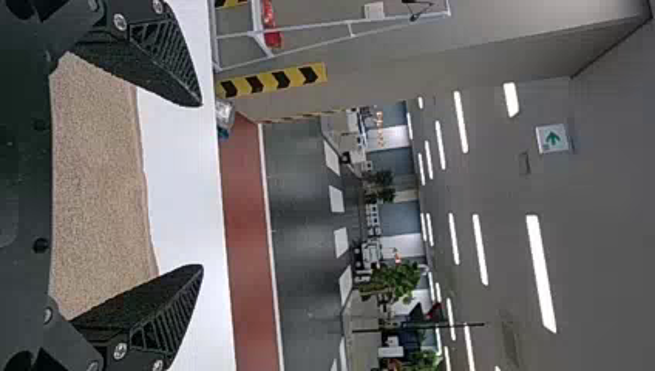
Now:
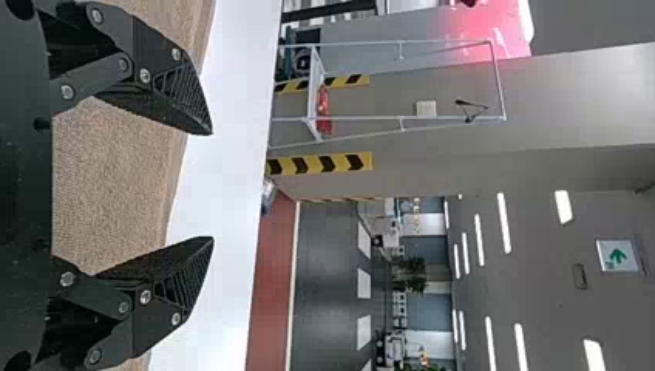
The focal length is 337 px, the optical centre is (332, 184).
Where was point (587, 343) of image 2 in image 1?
[529, 218]
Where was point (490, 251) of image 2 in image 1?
[450, 153]
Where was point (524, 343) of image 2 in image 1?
[481, 230]
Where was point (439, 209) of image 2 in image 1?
[402, 121]
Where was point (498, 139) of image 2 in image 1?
[445, 36]
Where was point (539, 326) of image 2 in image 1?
[493, 213]
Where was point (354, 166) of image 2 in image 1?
[309, 79]
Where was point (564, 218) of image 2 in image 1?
[512, 112]
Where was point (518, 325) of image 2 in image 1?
[475, 215]
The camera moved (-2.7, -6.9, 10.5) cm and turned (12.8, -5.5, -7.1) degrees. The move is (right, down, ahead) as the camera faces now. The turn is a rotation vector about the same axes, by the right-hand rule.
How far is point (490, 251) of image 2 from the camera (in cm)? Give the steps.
Match in image 1: (450, 153)
Lens distortion: small
With the camera's turn undone = (450, 153) rotated by (-12.8, 5.5, 7.1) degrees = (487, 247)
Shift in y = 247 − 251 = -4 px, too small to triangulate
Estimated depth ≈ 722.6 cm
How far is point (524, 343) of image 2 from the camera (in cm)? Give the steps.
Match in image 1: (481, 230)
Lens distortion: small
With the camera's turn undone = (481, 230) rotated by (-12.8, 5.5, 7.1) degrees = (520, 338)
Shift in y = 338 − 343 = -5 px, too small to triangulate
Estimated depth ≈ 523.3 cm
